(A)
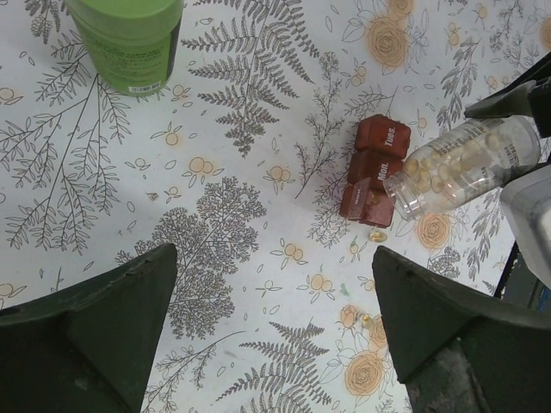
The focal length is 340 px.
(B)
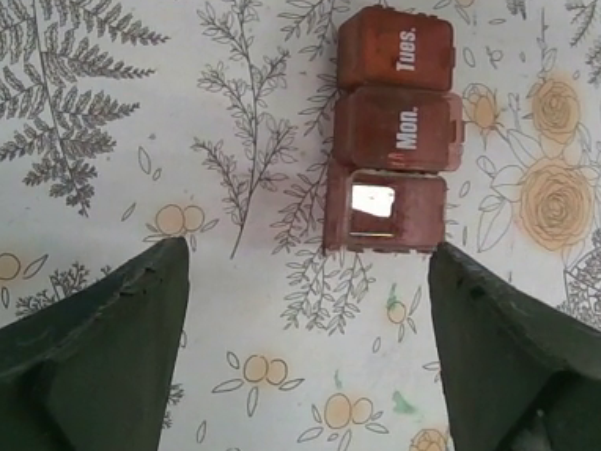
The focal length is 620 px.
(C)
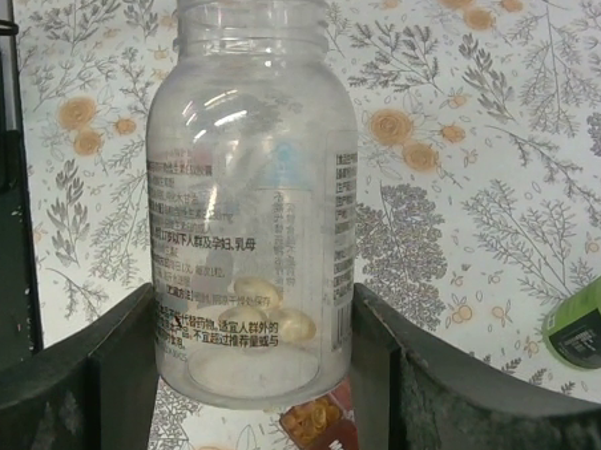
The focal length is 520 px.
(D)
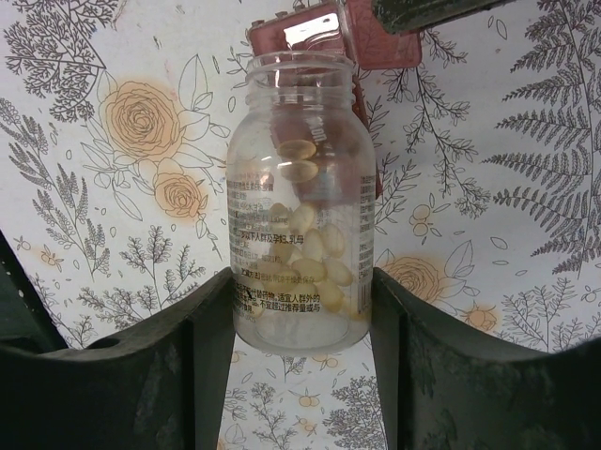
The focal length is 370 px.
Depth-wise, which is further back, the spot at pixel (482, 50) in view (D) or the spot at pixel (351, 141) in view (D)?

the spot at pixel (482, 50) in view (D)

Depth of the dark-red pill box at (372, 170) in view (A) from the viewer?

10.3 in

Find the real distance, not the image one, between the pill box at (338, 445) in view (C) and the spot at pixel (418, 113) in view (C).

11.8 in

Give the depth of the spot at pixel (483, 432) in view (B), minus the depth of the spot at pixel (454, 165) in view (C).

-14.1 in

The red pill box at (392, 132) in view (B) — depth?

8.2 in

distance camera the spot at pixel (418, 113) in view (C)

19.2 in

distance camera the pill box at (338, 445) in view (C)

13.6 in

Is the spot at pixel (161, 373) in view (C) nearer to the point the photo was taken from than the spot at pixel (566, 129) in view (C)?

yep

